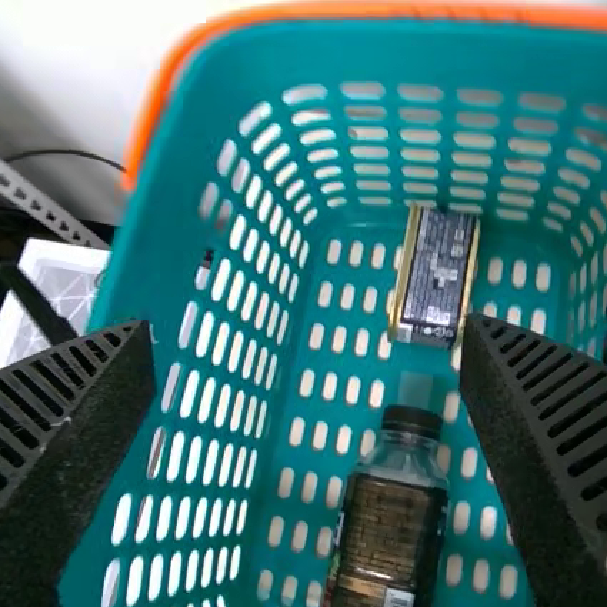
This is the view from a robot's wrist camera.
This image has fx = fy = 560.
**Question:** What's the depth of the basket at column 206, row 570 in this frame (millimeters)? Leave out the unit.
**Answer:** 352

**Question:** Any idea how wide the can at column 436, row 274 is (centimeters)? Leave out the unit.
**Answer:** 5

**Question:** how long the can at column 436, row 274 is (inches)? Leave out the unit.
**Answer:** 4

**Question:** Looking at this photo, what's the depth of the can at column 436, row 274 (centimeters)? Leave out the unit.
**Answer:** 38

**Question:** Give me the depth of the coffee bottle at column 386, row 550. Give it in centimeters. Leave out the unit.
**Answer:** 33

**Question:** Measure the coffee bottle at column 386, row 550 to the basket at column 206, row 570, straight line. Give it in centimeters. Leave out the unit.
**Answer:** 12

